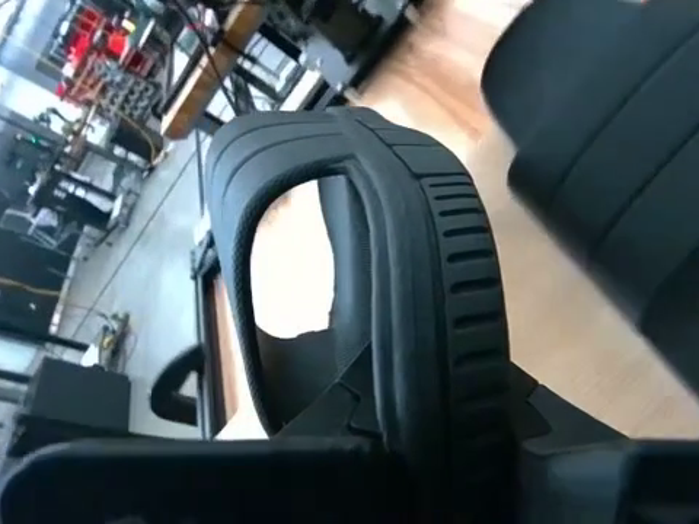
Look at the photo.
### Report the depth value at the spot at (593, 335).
~0.19 m.

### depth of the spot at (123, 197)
~5.76 m.

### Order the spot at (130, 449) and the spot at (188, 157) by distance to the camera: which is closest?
The spot at (130, 449).

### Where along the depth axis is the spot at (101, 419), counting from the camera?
~3.17 m.

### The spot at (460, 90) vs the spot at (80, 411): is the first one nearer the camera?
Yep.

